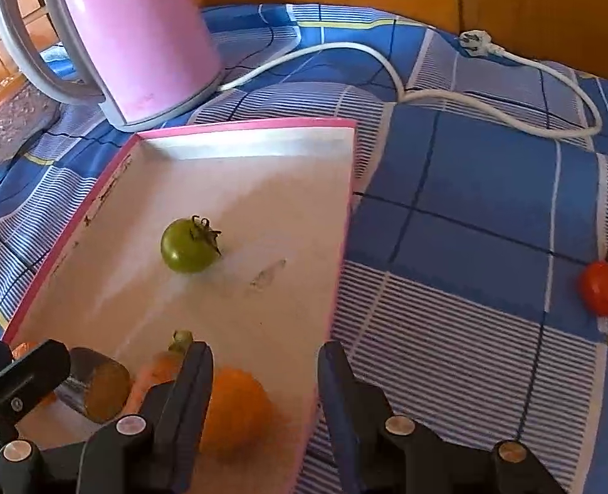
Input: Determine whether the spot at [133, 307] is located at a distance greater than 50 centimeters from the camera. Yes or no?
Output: no
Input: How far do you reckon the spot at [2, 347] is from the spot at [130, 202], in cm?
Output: roughly 15.8 centimeters
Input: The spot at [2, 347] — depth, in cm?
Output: The depth is 14.2 centimeters.
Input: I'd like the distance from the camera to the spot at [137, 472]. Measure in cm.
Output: Somewhere near 6.2 centimeters.
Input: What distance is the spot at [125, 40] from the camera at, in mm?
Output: Maybe 286 millimeters.
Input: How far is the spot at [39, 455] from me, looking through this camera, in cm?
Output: Roughly 5.9 centimeters from the viewpoint.
